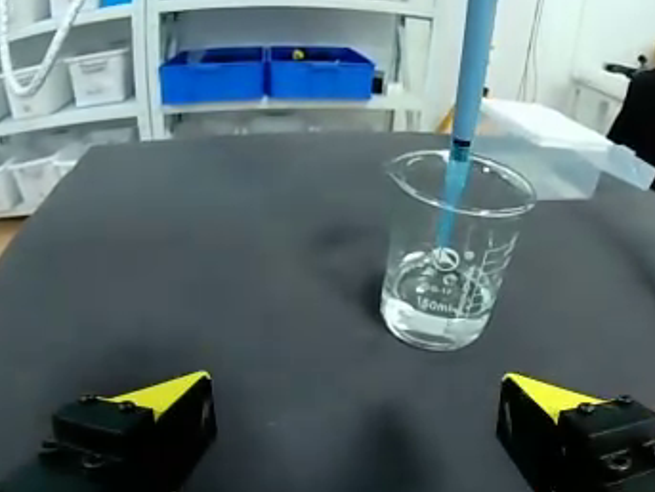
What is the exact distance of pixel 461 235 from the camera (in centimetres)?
15.0

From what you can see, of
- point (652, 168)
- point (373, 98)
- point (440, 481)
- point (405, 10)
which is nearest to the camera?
point (440, 481)

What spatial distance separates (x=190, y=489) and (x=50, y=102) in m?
1.855

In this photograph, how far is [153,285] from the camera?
0.223 m

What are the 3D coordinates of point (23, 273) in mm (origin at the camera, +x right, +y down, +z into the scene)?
(-212, 20, 221)

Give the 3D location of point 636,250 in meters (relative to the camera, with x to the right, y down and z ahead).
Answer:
(0.264, 0.005, 0.272)

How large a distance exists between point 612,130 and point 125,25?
226.2 cm

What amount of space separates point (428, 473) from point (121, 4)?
1743mm

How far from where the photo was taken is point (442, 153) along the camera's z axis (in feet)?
0.626

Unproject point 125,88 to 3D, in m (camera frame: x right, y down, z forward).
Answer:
(-0.869, -0.656, 1.464)

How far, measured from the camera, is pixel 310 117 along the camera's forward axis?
187.7cm

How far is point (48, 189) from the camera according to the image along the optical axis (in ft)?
4.997

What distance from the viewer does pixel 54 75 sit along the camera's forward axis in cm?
133.3

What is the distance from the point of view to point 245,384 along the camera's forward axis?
0.561 feet

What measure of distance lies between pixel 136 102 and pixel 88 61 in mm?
293

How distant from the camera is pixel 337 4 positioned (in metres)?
1.352

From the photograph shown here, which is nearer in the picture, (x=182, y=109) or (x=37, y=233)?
(x=37, y=233)

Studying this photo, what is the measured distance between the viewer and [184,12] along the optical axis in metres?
1.701

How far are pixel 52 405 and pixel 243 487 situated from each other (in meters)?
0.100

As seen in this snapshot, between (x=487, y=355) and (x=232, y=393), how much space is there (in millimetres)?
124

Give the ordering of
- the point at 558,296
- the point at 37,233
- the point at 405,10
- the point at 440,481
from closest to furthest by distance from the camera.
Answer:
the point at 440,481 < the point at 558,296 < the point at 37,233 < the point at 405,10

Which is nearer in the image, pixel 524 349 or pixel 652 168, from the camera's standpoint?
pixel 524 349

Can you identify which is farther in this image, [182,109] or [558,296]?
[182,109]
